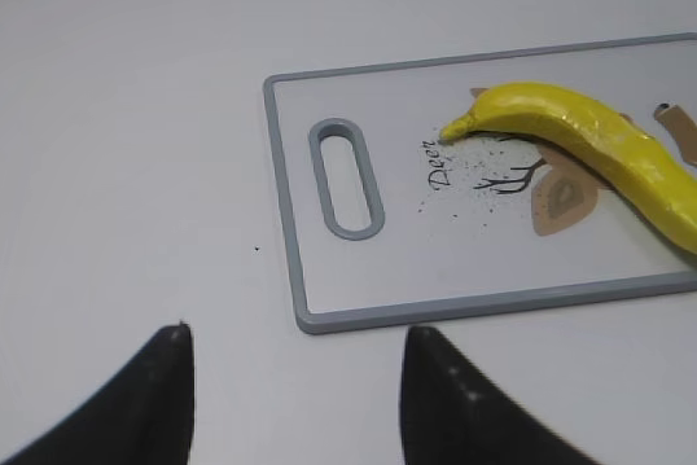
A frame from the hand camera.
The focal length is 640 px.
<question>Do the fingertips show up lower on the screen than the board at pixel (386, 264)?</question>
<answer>yes</answer>
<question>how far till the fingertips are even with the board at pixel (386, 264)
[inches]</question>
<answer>9.4 inches</answer>
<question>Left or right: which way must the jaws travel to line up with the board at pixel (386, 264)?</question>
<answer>right</answer>
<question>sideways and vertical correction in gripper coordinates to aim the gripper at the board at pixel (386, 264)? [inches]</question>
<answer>right: 2.2 inches; down: 3.7 inches</answer>
